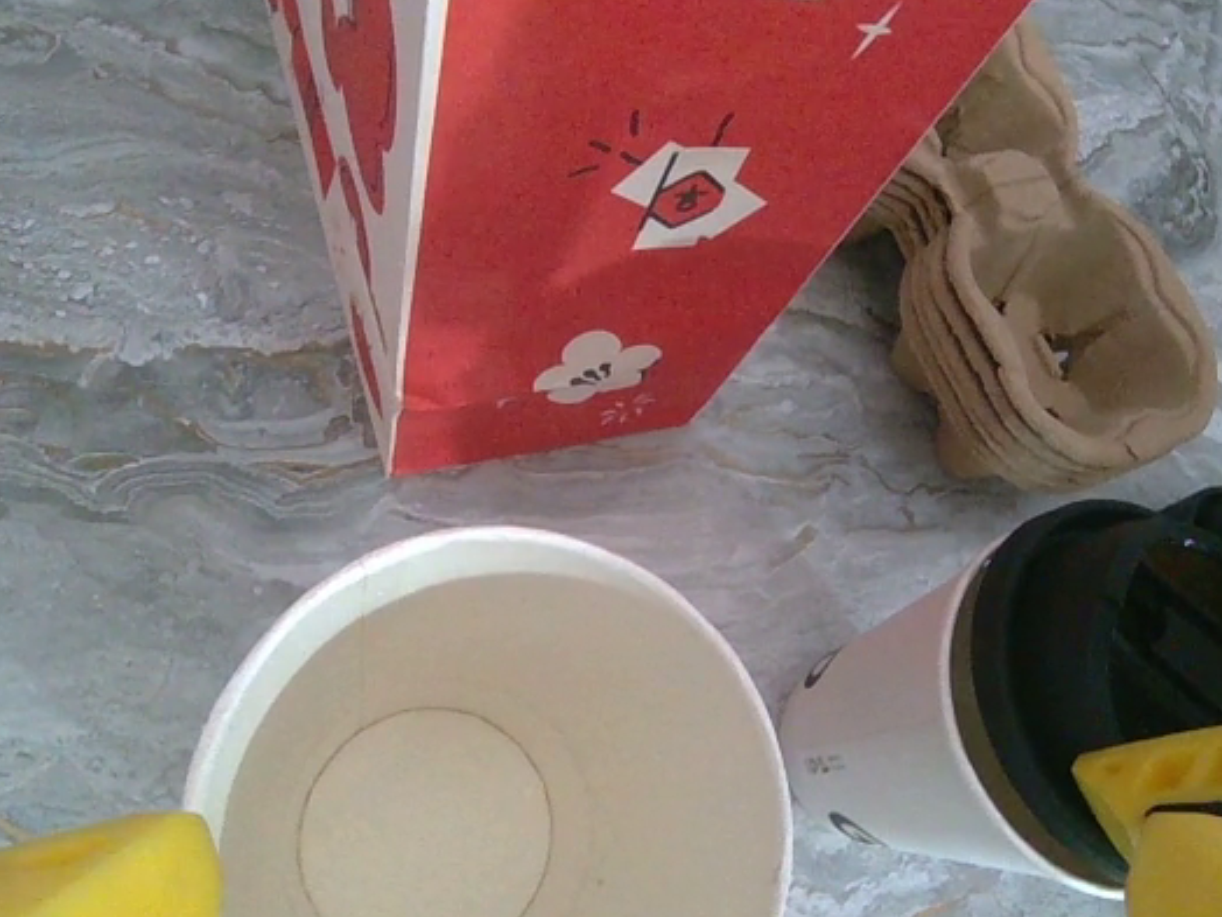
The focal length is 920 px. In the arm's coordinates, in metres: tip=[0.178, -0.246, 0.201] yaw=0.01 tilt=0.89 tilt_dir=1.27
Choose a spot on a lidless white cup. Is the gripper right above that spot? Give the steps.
Lidless white cup: at (497, 801)
Where the gripper would land: (456, 880)
Gap right in the image ~ 0.008 m
Gap up in the image ~ 0.019 m
Image right, in the arm's axes = (cos(yaw), sin(yaw)) = (cos(0.01), sin(0.01)) = (1.000, 0.010)
Image up, in the arm's axes = (-sin(yaw), cos(yaw)) = (-0.010, 1.000)
Move = gap right * image right + gap up * image up = 0.008 * (1.000, 0.010) + 0.019 * (-0.010, 1.000) = (0.008, 0.019) m
Target = tip + move = (0.178, -0.246) + (0.008, 0.019) = (0.186, -0.227) m
Length of the move = sqrt(0.008**2 + 0.019**2) = 0.021 m
Lined up (within 0.02 m)? 0.021 >= 0.02, so no
